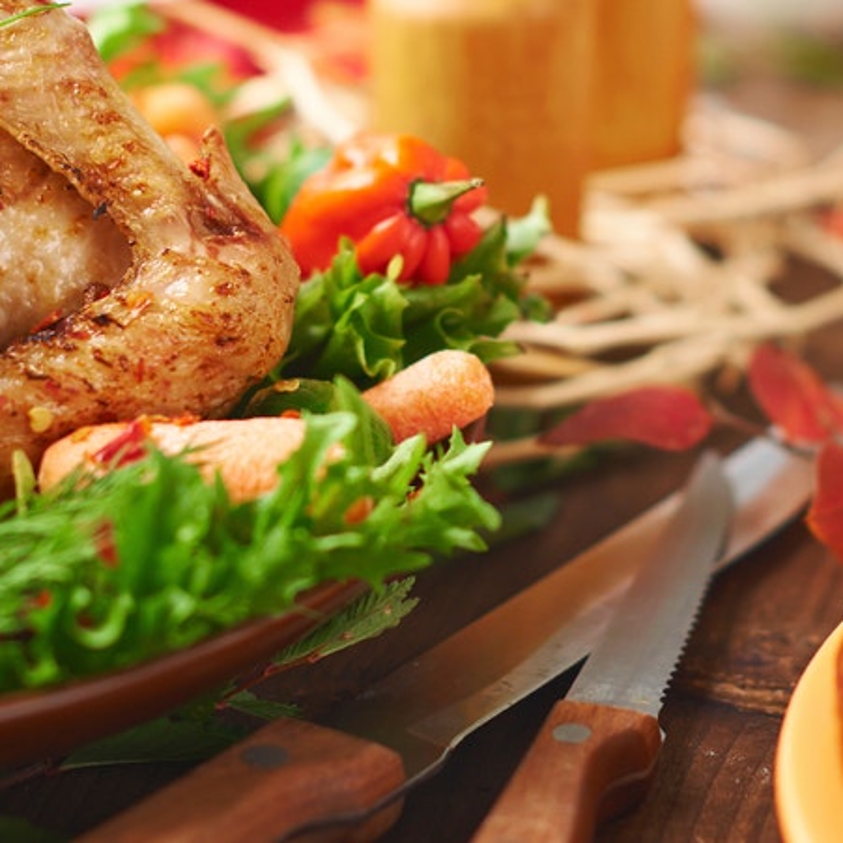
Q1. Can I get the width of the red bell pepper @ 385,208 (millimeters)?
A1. Just about 51 mm.

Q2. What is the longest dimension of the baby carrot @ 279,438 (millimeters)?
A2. 103 mm or so.

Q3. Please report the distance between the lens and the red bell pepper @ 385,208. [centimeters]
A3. About 80.4 cm from the camera.

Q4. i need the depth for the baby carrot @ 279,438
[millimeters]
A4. I'd say 701 mm.

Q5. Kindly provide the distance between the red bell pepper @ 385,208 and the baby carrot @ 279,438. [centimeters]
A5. My estimate is 11.6 cm.

